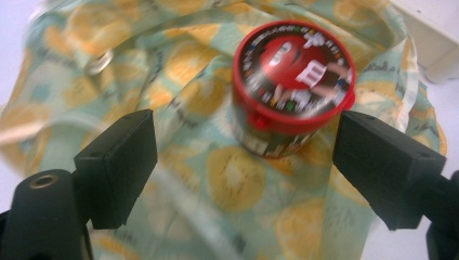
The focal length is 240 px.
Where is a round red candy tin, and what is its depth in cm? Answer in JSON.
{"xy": [293, 73], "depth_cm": 12.1}
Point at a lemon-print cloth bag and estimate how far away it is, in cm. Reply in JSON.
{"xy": [125, 56], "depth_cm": 18.7}
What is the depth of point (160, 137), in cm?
15.9
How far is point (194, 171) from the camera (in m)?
0.144
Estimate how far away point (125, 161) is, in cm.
7.7
